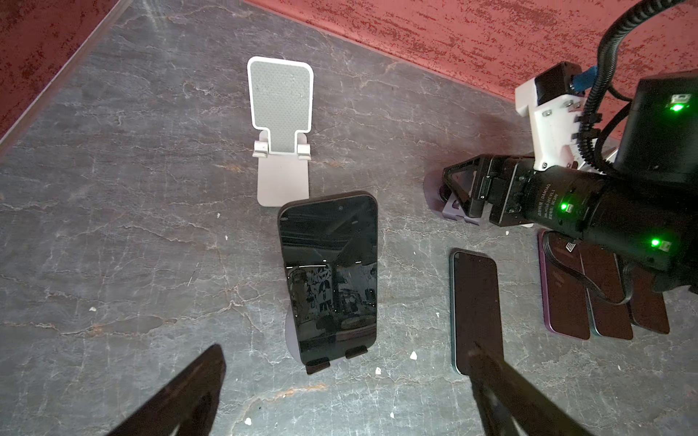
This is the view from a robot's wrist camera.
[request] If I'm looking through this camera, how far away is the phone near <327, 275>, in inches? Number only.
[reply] 7.3
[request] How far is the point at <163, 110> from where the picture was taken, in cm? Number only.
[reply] 33.4
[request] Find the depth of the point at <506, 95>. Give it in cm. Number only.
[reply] 52.7
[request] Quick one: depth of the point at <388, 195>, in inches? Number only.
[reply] 14.5
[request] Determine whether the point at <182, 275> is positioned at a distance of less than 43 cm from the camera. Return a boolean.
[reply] True
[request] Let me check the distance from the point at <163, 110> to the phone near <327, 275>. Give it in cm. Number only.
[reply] 32.9
